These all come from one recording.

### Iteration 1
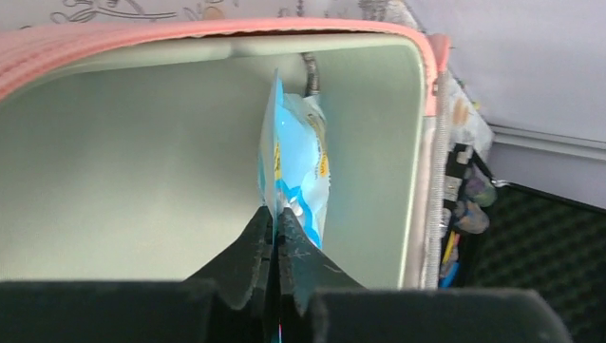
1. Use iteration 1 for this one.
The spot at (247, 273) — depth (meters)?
0.083 metres
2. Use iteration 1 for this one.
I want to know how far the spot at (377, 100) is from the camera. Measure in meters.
0.228 metres

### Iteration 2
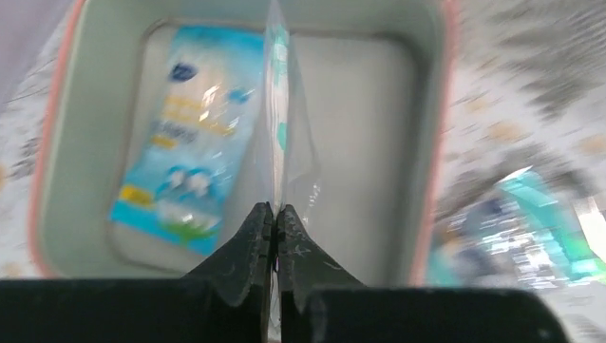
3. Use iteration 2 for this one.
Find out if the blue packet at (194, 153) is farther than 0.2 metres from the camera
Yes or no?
yes
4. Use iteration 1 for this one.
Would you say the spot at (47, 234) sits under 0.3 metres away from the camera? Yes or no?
yes
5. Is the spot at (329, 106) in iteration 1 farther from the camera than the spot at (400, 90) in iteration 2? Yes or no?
no
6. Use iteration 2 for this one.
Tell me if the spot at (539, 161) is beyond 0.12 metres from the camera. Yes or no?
yes
